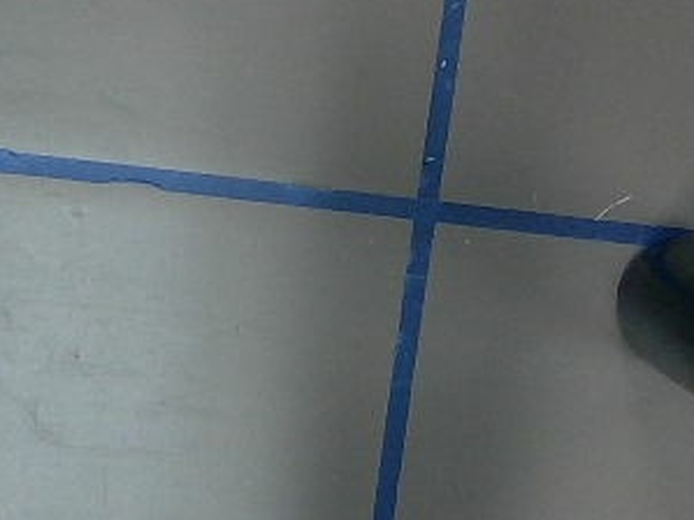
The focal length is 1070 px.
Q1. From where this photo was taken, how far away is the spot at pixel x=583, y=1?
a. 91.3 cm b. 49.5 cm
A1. b. 49.5 cm

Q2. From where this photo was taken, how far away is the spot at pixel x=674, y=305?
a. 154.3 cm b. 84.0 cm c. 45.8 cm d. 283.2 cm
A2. c. 45.8 cm

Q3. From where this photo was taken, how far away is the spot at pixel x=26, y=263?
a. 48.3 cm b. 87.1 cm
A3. a. 48.3 cm

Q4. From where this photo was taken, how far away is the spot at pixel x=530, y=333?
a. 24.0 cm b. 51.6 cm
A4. b. 51.6 cm

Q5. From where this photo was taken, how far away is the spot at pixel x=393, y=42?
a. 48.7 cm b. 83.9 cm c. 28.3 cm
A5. a. 48.7 cm

